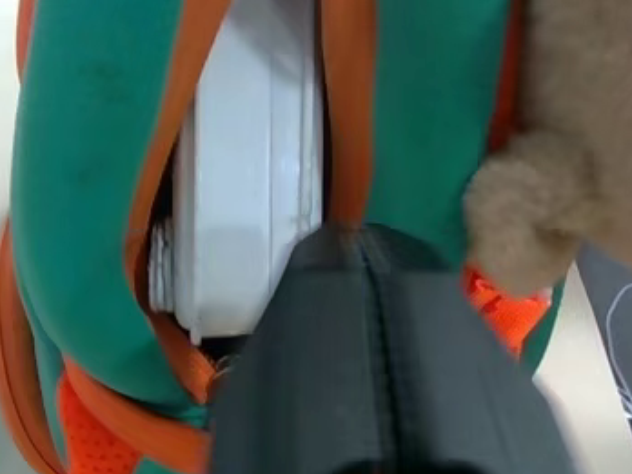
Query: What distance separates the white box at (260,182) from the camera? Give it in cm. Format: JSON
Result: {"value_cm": 10.1}
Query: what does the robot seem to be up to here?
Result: it seems to be putting something into a bag or taking something out of it.
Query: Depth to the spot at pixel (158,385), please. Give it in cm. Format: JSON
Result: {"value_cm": 10.4}
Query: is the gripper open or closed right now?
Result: it looks closed, or very nearly so.
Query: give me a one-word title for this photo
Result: packing
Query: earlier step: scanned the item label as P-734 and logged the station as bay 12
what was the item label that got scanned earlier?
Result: it was P-734
